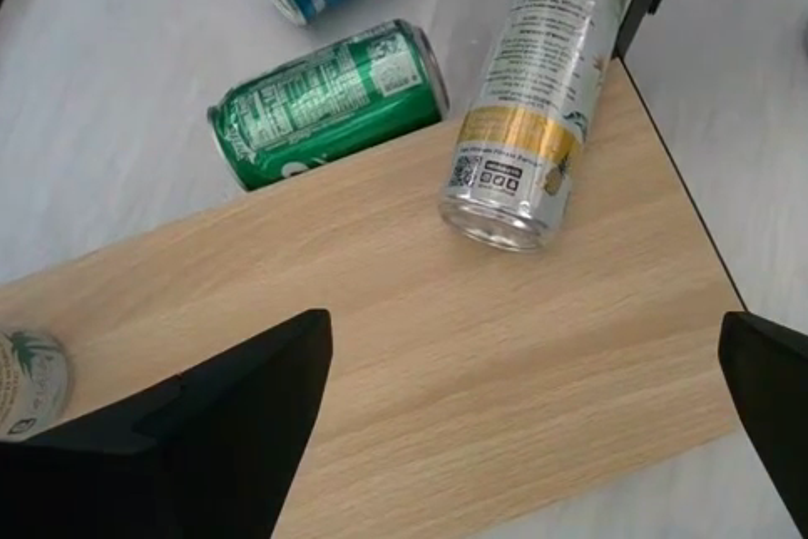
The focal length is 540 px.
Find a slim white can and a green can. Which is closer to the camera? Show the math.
Slim white can: at (531, 96), depth ≈ 22.8 cm
Green can: at (328, 101), depth ≈ 28.0 cm
Depths: 22.8 < 28.0
Closer to the camera: slim white can
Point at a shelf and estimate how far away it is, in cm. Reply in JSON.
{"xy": [417, 354], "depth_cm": 26.5}
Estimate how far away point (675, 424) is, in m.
0.245
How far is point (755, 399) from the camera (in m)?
0.092
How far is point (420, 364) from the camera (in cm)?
26.3
